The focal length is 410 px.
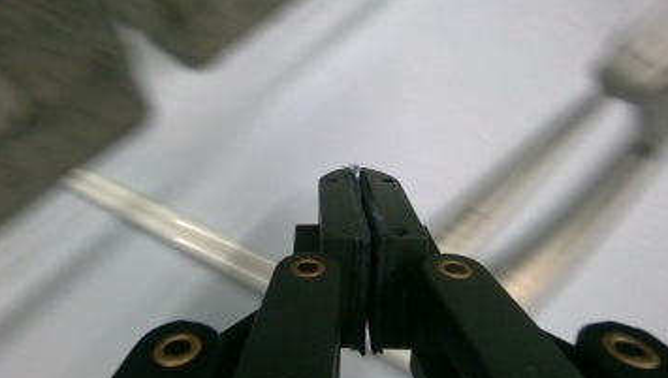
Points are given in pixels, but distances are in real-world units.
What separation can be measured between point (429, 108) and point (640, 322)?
102 mm

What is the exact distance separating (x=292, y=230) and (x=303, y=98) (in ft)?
0.186

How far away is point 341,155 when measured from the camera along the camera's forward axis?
0.154m

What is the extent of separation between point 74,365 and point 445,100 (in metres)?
0.158

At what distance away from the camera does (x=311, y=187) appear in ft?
0.480

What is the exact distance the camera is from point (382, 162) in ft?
0.505

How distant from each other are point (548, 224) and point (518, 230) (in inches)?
0.47

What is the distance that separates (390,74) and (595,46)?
0.104 meters

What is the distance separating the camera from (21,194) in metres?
0.124

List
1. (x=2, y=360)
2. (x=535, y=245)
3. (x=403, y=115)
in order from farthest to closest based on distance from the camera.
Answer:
(x=403, y=115), (x=535, y=245), (x=2, y=360)

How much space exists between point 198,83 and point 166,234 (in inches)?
2.54

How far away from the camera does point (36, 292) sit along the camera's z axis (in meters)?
0.121

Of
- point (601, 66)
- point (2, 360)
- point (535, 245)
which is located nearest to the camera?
point (2, 360)

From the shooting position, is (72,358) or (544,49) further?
(544,49)

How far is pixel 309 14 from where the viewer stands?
0.186 m

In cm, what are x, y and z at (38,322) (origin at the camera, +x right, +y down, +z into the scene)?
(-8.7, 3.9, 11.7)

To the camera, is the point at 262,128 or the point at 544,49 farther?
the point at 544,49

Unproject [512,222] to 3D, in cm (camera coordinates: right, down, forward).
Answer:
(6.3, 1.2, 14.7)

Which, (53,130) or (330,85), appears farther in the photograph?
(330,85)

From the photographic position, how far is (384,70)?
0.175 meters

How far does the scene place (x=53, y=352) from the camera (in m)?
0.114

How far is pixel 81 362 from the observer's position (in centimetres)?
11.4

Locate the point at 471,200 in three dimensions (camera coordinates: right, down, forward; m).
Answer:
(0.050, 0.004, 0.149)
